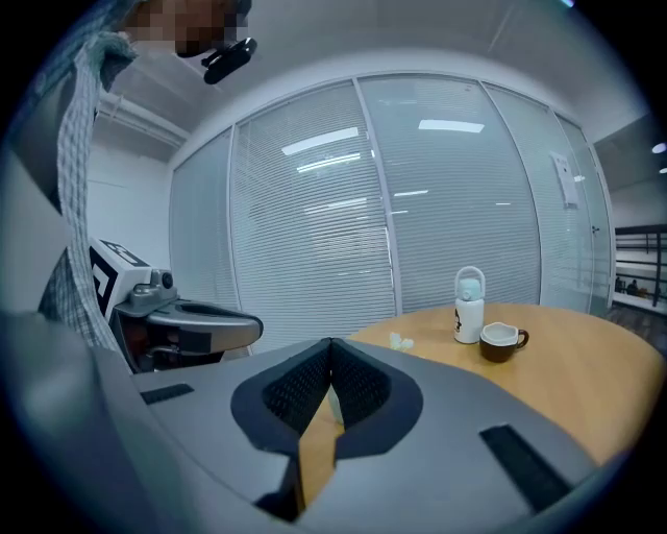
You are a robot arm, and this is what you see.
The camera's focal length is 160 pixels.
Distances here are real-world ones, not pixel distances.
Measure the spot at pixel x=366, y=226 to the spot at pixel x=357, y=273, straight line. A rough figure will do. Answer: Somewhere around 264 mm.
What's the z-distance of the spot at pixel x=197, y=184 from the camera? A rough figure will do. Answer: Roughly 1116 mm from the viewpoint.
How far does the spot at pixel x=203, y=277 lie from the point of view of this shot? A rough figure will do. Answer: Close to 1141 mm.
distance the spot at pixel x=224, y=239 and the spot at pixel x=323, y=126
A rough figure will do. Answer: Roughly 1080 mm in a straight line.
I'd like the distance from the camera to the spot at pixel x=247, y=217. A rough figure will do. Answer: Approximately 999 mm.
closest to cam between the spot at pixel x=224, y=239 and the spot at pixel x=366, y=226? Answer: The spot at pixel x=366, y=226 is closer.
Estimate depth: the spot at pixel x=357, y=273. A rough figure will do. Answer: Roughly 866 mm.
